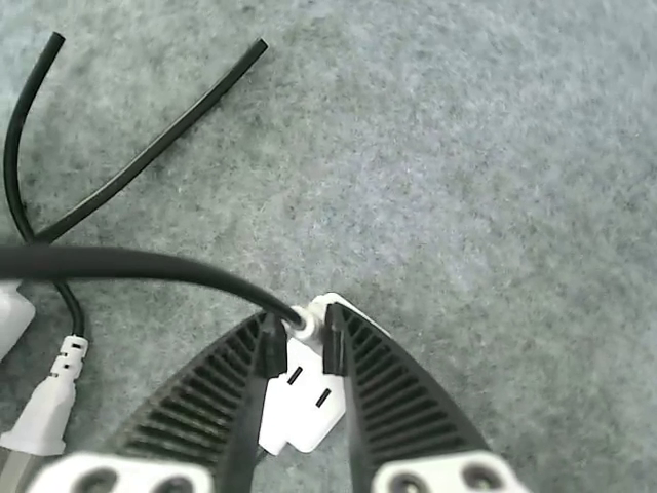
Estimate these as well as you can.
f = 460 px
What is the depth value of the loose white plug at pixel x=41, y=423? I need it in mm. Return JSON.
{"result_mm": 156}
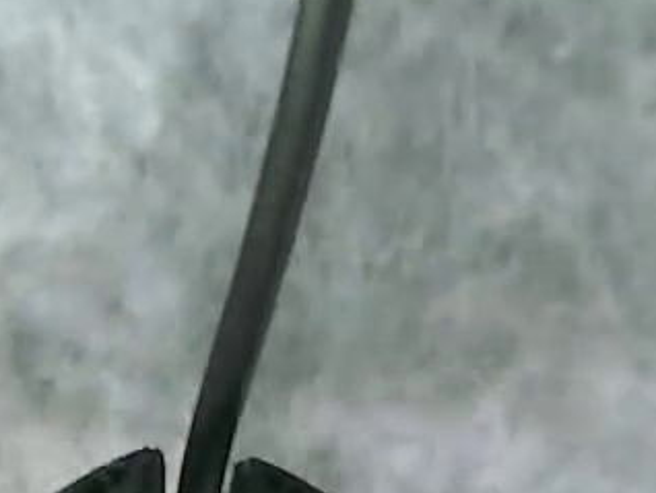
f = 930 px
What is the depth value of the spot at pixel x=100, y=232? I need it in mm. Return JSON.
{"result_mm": 129}
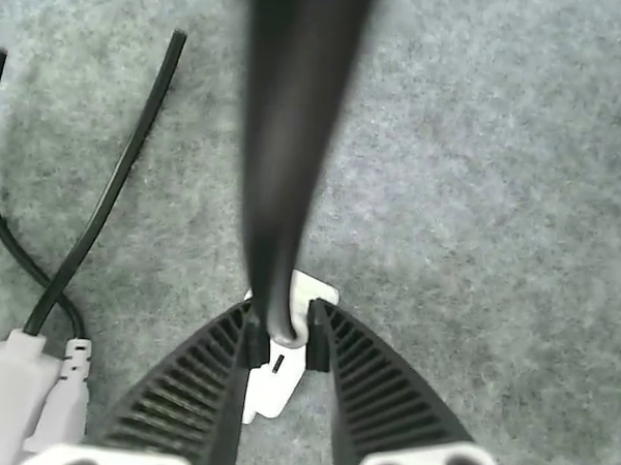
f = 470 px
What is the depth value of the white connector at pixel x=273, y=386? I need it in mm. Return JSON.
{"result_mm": 181}
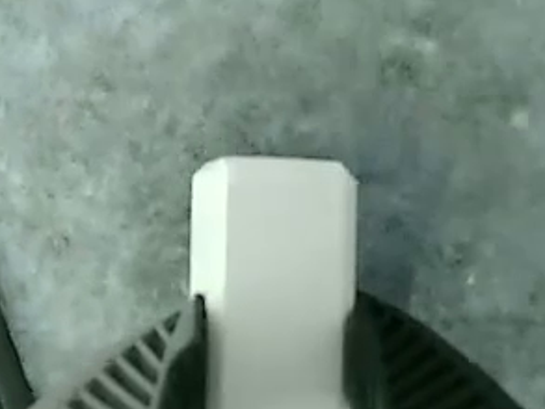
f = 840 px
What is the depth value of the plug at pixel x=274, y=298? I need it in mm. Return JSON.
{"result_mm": 120}
